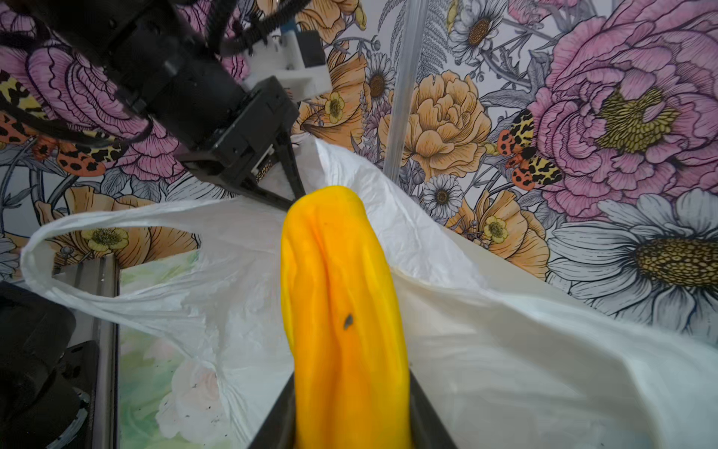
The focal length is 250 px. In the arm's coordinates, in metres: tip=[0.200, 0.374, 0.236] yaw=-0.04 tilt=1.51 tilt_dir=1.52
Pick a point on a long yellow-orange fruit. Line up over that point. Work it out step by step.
Long yellow-orange fruit: at (340, 306)
Spot straight below the gripper: (353, 378)
Gap right in the picture ≈ -0.007 m
Gap up in the picture ≈ 0.004 m
Picture right, in the arm's axes = (cos(yaw), sin(yaw)) = (cos(-0.04), sin(-0.04)) = (0.999, -0.040)
Picture up, in the arm's axes = (-sin(yaw), cos(yaw)) = (0.040, 0.999)
Move = gap right * picture right + gap up * picture up = -0.007 * (0.999, -0.040) + 0.004 * (0.040, 0.999) = (-0.007, 0.004) m
Target = tip + move = (0.200, 0.374) + (-0.007, 0.004) = (0.193, 0.378) m
Length of the move = sqrt((-0.007)^2 + 0.004^2) = 0.008 m
Lined up to begin with (within 0.02 m)? 0.008 < 0.02, so yes
